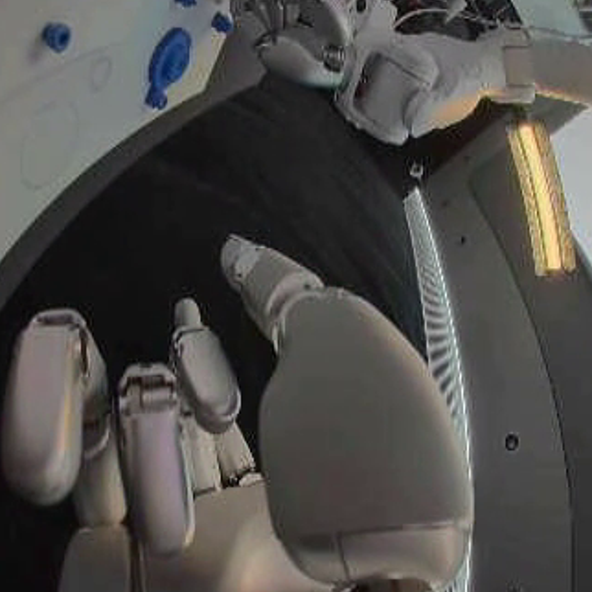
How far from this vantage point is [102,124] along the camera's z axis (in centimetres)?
17.7

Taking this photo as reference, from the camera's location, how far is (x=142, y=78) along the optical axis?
0.196 m

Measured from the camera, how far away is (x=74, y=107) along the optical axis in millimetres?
129

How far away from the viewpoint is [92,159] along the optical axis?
0.193 metres

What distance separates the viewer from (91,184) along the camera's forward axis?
22.6 cm

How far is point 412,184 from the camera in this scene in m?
2.914
